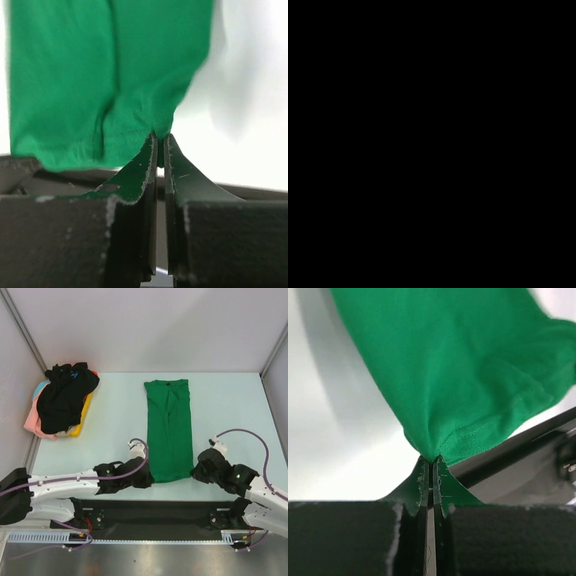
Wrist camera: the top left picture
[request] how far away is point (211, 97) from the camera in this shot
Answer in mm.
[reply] 205
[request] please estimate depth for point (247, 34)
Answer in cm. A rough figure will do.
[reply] 18
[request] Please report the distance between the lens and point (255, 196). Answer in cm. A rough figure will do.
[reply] 21
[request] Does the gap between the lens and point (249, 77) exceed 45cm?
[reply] No.
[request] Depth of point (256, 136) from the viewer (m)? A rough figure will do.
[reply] 0.20
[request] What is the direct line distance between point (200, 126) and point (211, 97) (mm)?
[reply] 29
